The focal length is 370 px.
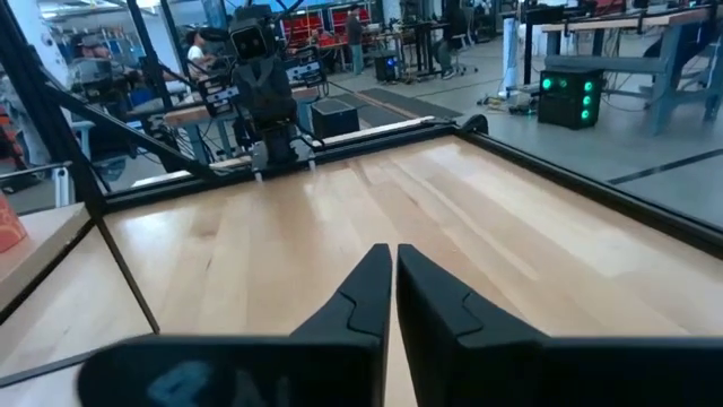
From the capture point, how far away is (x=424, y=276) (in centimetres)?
8.4

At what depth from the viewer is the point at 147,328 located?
1.198ft

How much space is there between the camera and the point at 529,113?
3911 mm

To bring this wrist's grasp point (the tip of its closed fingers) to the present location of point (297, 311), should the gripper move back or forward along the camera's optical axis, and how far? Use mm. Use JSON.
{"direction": "forward", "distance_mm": 247}

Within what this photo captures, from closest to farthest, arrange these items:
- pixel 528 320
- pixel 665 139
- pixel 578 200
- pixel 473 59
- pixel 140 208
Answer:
pixel 528 320 < pixel 578 200 < pixel 140 208 < pixel 665 139 < pixel 473 59

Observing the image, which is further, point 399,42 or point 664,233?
point 399,42

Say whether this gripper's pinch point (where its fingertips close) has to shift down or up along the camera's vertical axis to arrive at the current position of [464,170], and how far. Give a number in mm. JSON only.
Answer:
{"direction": "up", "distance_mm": 71}

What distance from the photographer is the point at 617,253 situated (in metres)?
0.358

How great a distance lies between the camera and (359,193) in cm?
58.3

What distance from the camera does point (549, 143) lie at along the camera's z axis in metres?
3.035

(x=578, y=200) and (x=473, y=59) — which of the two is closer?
(x=578, y=200)

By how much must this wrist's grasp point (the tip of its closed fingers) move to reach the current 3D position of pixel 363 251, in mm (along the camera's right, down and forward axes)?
(-7, 41, 324)

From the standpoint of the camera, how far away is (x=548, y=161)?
54.7cm

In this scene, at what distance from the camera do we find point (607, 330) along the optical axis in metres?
0.280

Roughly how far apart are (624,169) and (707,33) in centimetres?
149.1

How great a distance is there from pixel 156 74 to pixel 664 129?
3.783 metres

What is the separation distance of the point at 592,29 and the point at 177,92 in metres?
3.233

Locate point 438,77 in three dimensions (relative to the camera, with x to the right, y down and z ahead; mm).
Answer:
(1202, -1895, 5554)

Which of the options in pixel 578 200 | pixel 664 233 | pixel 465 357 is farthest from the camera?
pixel 578 200

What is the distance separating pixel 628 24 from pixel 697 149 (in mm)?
1036

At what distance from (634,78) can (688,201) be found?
2.276m

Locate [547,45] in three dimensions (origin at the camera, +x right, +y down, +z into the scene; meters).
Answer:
(1.972, -1.640, 3.805)

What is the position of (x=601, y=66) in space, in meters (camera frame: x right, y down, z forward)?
(2.119, -1.187, 3.163)

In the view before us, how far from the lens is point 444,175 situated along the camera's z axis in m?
0.594

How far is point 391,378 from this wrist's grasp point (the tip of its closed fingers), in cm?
19.9

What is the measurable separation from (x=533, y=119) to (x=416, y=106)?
136.8 centimetres

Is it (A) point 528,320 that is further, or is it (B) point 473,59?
(B) point 473,59
